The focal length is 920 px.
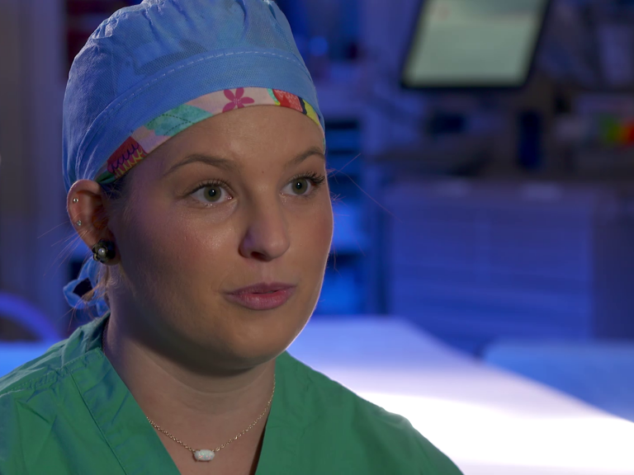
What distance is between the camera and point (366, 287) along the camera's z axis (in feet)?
13.2

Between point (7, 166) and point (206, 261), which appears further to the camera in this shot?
point (7, 166)

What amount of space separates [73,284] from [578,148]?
107 inches

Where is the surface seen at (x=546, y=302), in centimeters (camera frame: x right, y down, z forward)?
(73, 20, 290)

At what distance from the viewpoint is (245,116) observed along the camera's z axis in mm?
764

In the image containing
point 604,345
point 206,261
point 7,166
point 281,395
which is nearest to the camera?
point 206,261

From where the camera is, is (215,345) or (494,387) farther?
(494,387)

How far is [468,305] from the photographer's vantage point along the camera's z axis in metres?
3.11

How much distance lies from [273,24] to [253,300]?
0.26 meters

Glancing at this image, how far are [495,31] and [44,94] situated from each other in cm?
189

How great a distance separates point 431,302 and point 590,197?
69cm

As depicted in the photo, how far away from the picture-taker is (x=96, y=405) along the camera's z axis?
0.82 metres

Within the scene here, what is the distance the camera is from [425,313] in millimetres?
3236

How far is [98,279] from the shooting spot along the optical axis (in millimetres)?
917

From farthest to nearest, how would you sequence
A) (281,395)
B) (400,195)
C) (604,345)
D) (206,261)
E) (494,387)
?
(400,195), (604,345), (494,387), (281,395), (206,261)

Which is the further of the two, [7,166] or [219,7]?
[7,166]

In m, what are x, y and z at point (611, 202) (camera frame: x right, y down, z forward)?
(0.90, -0.11, 2.81)

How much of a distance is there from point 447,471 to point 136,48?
499 millimetres

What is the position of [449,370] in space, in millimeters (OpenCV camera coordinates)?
(209, 210, 1447)

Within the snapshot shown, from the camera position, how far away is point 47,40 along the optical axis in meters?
3.87

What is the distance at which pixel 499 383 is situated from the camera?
136 cm

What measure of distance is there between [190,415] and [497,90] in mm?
2754

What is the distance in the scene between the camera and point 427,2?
3369 mm
